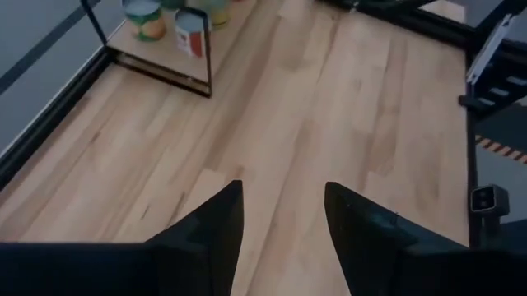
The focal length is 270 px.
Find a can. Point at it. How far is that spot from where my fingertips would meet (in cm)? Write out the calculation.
Where the fingertips would meet: pixel (289, 197), depth ≈ 11.0 cm
Can: pixel (143, 12), depth ≈ 43.9 cm
Ahead = object depth − fingertip depth = 43.9 − 11.0 = 32.9 cm
Right of the fingertips ≈ -21.2 cm
Down from the fingertips ≈ -24.8 cm
Total distance = √(ahead² + right² + down²) = √(32.9² + (-21.2)² + (-24.8)²) = 46.3 cm
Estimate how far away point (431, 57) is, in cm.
65.3
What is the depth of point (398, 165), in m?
0.506
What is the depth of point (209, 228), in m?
0.066
